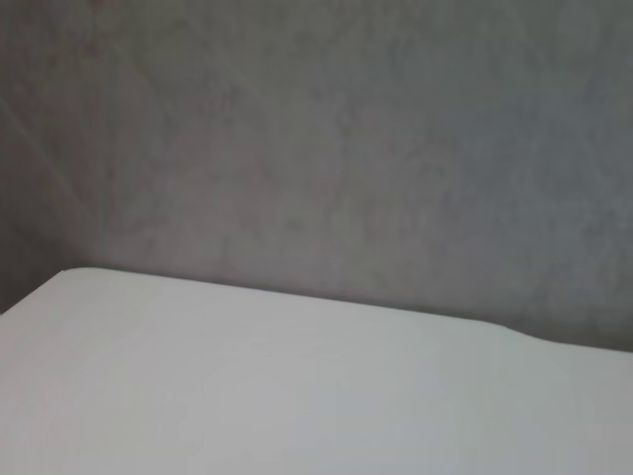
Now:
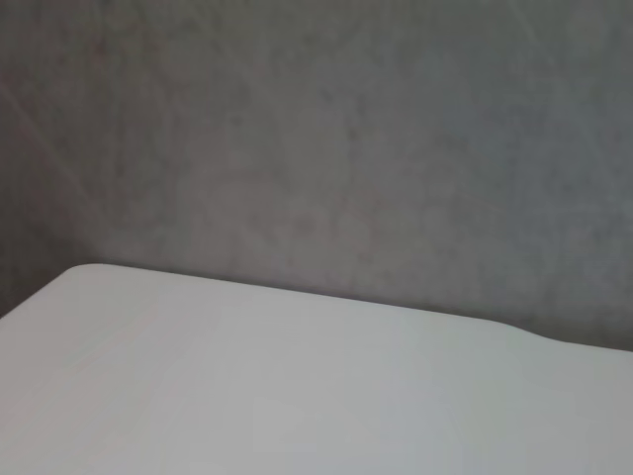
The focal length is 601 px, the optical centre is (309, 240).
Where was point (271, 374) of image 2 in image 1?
[261, 375]
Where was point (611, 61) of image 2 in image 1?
[601, 62]
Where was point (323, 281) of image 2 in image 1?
[315, 283]
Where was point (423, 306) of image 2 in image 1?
[415, 307]
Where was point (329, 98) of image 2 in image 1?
[320, 99]
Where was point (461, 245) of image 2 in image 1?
[452, 246]
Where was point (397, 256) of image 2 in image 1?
[388, 258]
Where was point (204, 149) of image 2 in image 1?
[194, 151]
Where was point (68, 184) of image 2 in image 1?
[58, 186]
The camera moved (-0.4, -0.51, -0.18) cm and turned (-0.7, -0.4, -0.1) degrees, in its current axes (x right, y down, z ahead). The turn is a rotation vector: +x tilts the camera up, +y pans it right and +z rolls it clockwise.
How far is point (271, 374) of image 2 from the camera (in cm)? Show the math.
In image 1: (261, 375)
Lens distortion: small
With the camera's turn undone = (261, 375) rotated by (0.7, 0.4, 0.1) degrees = (265, 367)
Parallax in y = 367 - 374 = -7 px, too small to triangulate
Depth by eye ≈ 43.3 cm
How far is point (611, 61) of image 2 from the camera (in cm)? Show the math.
In image 1: (601, 62)
Lens distortion: small
With the camera's turn undone = (601, 62) rotated by (0.7, 0.4, 0.1) degrees = (608, 54)
Parallax in y = 54 - 61 = -7 px, too small to triangulate
Depth by eye ≈ 49.6 cm
